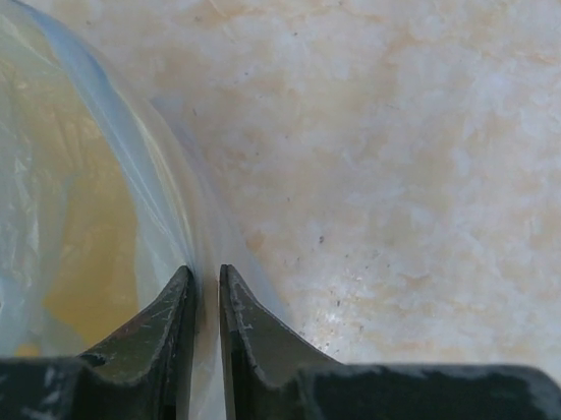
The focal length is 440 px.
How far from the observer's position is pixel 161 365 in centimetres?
7.1

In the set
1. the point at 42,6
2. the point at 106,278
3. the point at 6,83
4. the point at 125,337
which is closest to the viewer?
the point at 125,337

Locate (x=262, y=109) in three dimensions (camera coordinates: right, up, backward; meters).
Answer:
(-0.017, 0.088, -0.389)

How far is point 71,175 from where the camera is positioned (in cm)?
16.6

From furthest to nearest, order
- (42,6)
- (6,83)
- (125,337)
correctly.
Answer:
1. (42,6)
2. (6,83)
3. (125,337)

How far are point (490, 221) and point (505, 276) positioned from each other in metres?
0.05

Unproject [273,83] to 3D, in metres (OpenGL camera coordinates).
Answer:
(-0.007, 0.111, -0.390)

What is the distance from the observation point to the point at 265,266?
1.272 ft

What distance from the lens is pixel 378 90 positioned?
1.294 feet

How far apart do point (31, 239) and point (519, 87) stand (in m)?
0.40

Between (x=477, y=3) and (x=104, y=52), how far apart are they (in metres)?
0.33

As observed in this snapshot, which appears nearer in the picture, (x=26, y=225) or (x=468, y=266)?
(x=26, y=225)

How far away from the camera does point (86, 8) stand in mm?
381

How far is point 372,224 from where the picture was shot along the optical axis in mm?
393

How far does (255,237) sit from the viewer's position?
387 millimetres

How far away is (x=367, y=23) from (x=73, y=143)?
0.31 meters

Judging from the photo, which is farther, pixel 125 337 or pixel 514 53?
pixel 514 53

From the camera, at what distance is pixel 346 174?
392 mm

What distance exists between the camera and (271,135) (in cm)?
38.9

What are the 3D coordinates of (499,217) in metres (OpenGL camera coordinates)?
(0.183, -0.006, -0.399)

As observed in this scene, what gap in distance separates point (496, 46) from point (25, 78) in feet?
1.25

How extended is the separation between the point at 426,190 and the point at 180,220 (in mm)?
300

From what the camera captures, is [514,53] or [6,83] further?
[514,53]
